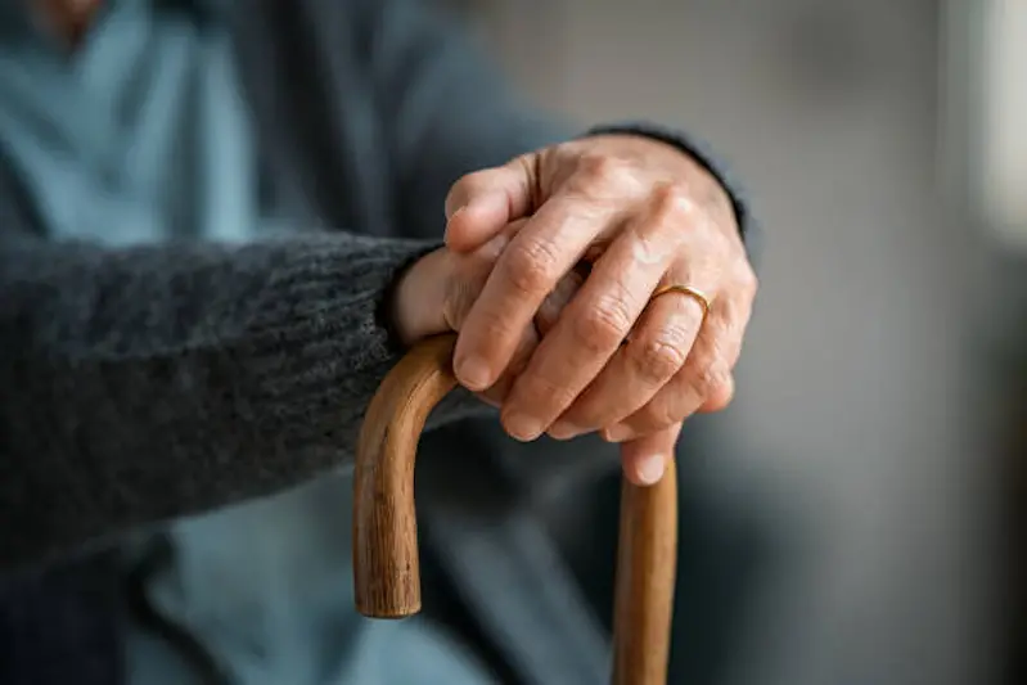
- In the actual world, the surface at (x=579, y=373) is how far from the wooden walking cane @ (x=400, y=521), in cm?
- Approximately 8.4 cm.
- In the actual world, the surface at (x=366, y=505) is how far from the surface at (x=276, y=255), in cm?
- Approximately 17.1 cm.
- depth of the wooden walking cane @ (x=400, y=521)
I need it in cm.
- Estimated at 58.9 cm.
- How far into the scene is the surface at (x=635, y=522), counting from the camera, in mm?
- The surface at (x=635, y=522) sits about 700 mm away.
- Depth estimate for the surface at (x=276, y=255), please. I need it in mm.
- Approximately 724 mm.
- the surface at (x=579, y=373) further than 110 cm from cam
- nope
